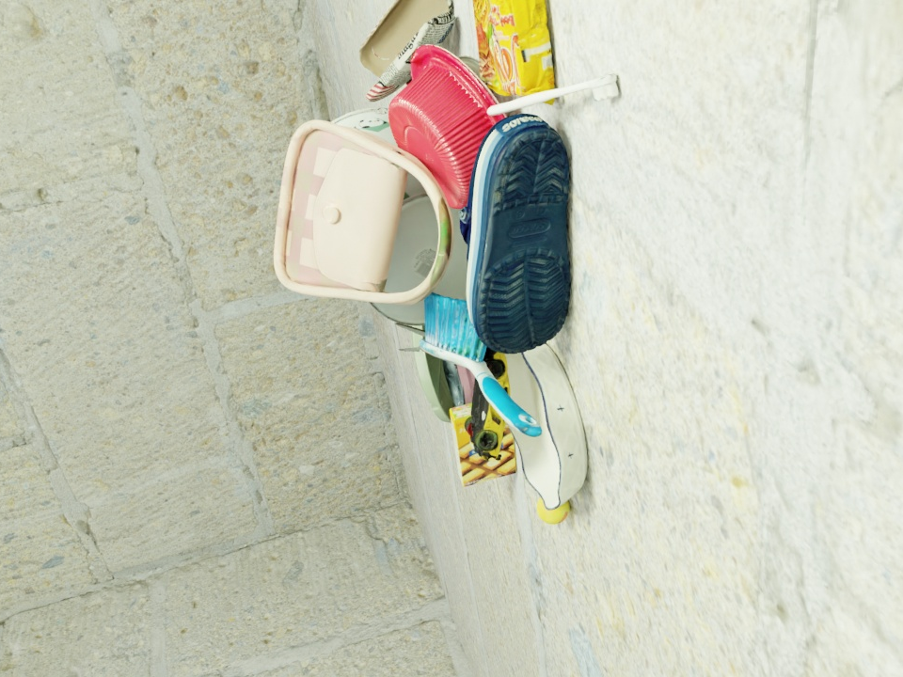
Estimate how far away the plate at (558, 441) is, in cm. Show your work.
Edge pixels: (532, 349), (561, 505)
True size parallel to the image plane: about 18.2 cm
Apparent size = sqrt((561 - 532)^2 + (505 - 349)^2) = 159 px
Focal length: about 860 px
Depth = focal length * true size / apparent size = 860 * 18.2 / 159 = 98.4 cm
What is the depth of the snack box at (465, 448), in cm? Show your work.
Edge pixels: (458, 406), (472, 485)
True size parallel to the image plane: about 12.0 cm
Apparent size = sqrt((472 - 458)^2 + (485 - 406)^2) = 80 px
Depth = focal length * true size / apparent size = 860 * 12.0 / 80 = 129.0 cm
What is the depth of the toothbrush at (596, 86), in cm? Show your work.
Edge pixels: (490, 115), (618, 84)
True size parallel to the image plane: about 10.6 cm
Apparent size = sqrt((618 - 490)^2 + (115 - 84)^2) = 132 px
Depth = focal length * true size / apparent size = 860 * 10.6 / 132 = 69.1 cm
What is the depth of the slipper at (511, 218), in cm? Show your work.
Edge pixels: (515, 115), (518, 353)
True size parallel to the image plane: about 22.5 cm
Apparent size = sqrt((518 - 515)^2 + (353 - 115)^2) = 238 px
Depth = focal length * true size / apparent size = 860 * 22.5 / 238 = 81.3 cm
